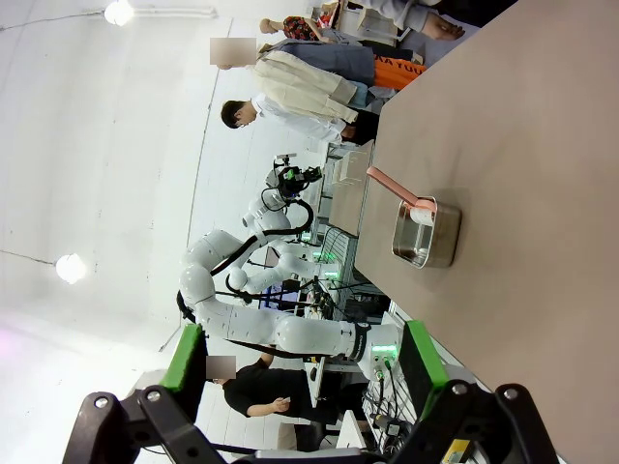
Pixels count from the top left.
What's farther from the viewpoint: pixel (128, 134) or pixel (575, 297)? pixel (128, 134)
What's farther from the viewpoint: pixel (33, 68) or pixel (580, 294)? pixel (33, 68)
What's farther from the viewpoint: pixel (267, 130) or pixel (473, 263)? pixel (267, 130)
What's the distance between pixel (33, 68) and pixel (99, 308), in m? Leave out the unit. 3.73
